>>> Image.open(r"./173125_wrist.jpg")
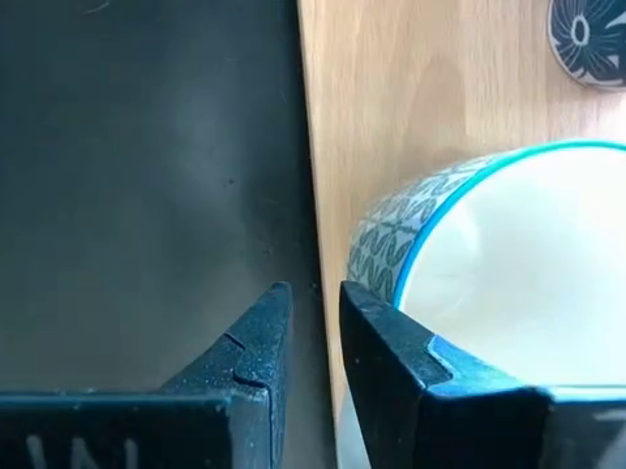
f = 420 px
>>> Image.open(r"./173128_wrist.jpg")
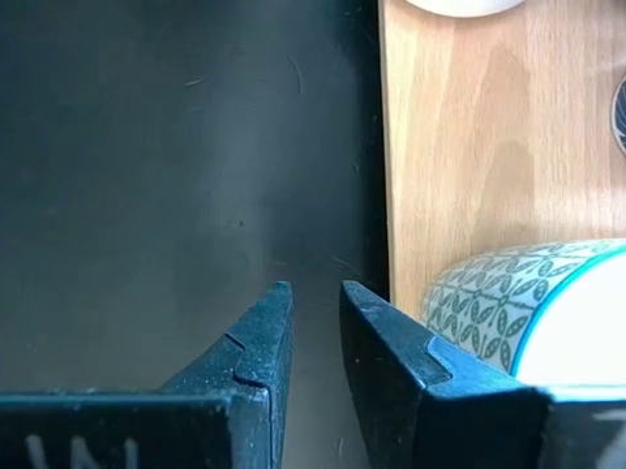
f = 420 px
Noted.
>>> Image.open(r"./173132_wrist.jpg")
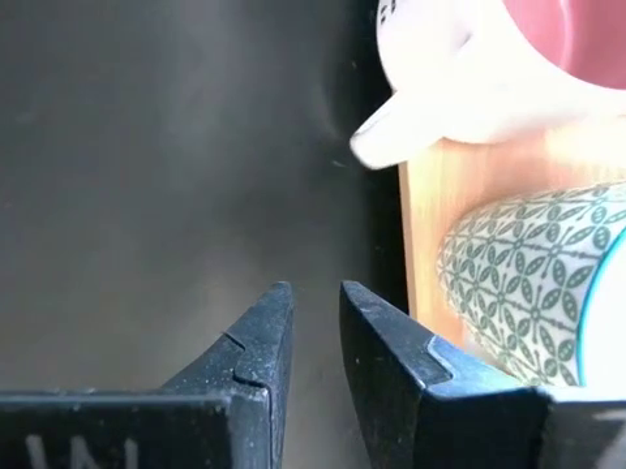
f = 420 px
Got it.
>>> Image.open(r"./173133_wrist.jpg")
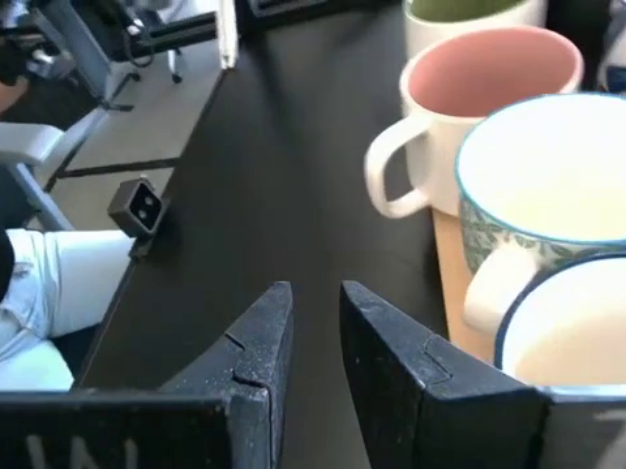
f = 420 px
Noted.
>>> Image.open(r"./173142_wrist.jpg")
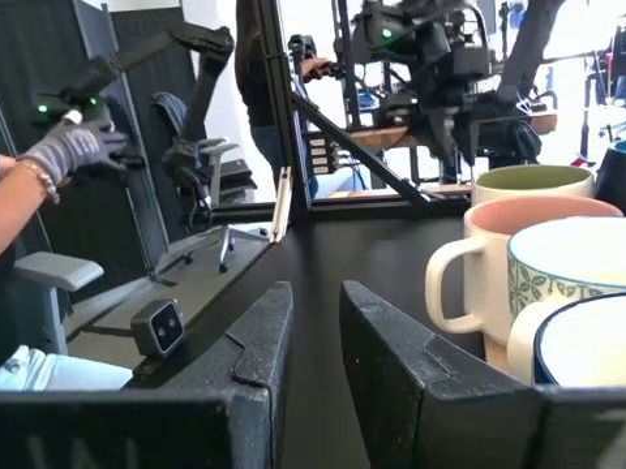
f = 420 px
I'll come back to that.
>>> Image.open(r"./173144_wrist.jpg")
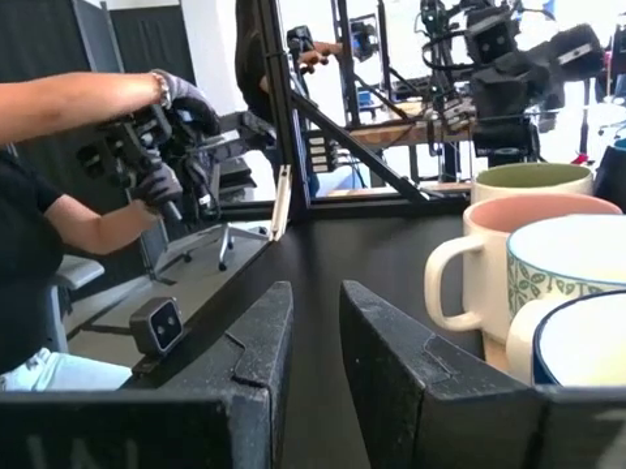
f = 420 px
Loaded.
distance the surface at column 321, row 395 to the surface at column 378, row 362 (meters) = 0.26
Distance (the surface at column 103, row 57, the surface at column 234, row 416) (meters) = 1.59
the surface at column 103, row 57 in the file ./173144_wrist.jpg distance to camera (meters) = 1.34
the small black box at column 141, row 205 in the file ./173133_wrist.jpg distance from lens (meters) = 0.42
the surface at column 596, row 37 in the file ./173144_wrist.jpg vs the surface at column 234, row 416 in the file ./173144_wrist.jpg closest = surface at column 234, row 416 in the file ./173144_wrist.jpg
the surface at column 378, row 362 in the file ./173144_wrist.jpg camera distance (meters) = 0.08
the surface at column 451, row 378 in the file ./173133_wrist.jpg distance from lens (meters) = 0.06
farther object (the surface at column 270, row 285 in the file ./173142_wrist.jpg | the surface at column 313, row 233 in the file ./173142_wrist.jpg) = surface at column 313, row 233 in the file ./173142_wrist.jpg
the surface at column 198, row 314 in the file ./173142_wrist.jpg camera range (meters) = 0.45
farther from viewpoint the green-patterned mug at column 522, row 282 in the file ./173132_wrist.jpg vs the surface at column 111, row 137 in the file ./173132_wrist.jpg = surface at column 111, row 137 in the file ./173132_wrist.jpg
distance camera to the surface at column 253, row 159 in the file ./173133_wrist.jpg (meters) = 0.47
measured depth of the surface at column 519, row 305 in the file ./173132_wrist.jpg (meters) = 0.14
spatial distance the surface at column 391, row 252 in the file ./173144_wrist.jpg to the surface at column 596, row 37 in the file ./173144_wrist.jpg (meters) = 0.33
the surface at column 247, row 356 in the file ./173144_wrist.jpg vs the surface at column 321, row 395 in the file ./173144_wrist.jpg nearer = surface at column 247, row 356 in the file ./173144_wrist.jpg
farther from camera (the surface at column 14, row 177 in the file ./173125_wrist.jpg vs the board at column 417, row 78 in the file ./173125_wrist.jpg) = surface at column 14, row 177 in the file ./173125_wrist.jpg
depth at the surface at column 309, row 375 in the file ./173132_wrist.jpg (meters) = 0.26
